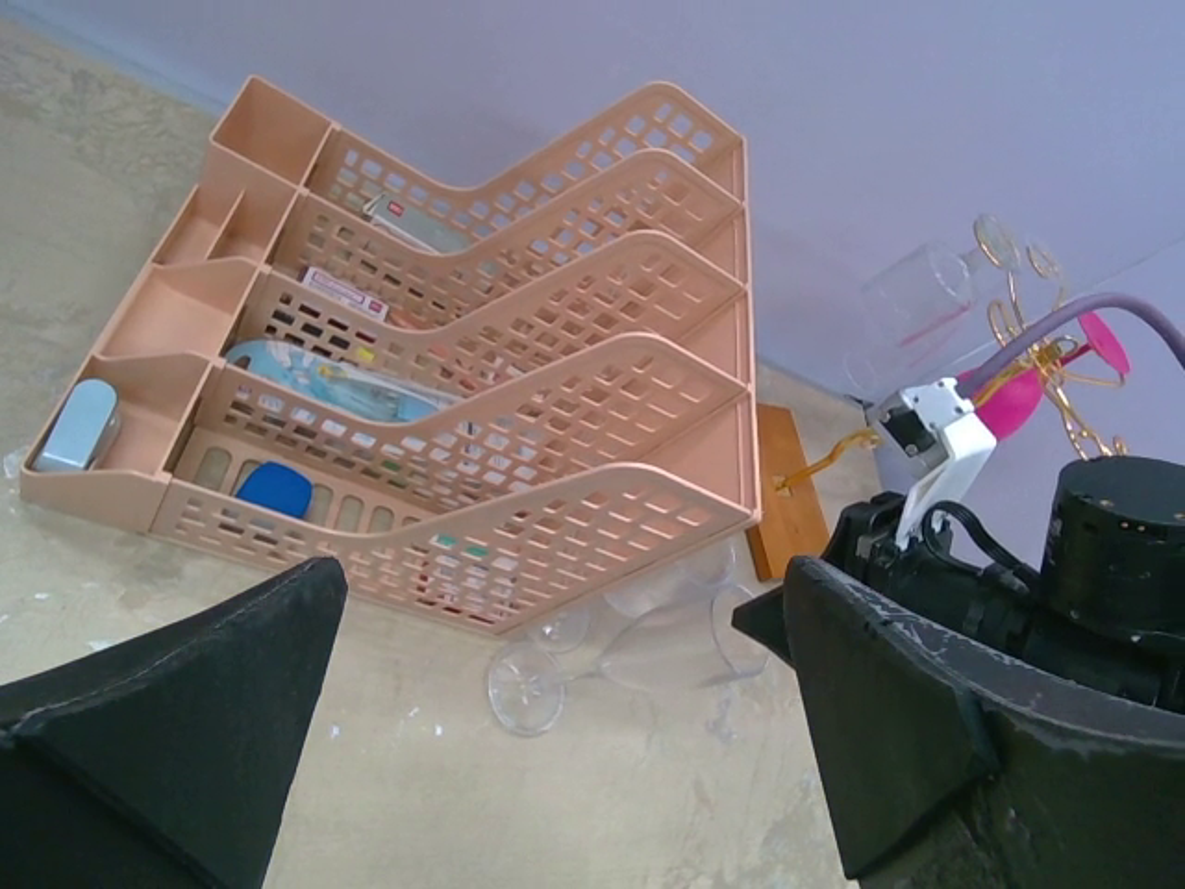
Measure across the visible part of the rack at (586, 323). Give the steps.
Real span ≈ 39.6 cm
Edge pixels: (91, 351), (752, 360)
Span in pixels = sqrt((752 - 91)^2 + (360 - 351)^2) = 661 px
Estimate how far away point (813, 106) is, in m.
0.648
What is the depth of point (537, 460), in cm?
48.4
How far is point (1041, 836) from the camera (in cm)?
6.4
